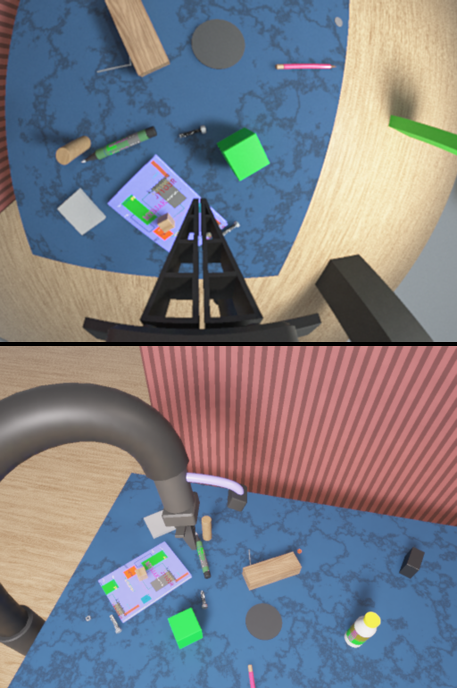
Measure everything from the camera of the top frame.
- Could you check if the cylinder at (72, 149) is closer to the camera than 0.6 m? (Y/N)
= Y
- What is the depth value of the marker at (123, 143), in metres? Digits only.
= 0.316
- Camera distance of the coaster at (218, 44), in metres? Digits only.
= 0.307
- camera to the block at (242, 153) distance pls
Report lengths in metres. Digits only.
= 0.328
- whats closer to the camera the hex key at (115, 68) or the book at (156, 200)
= hex key
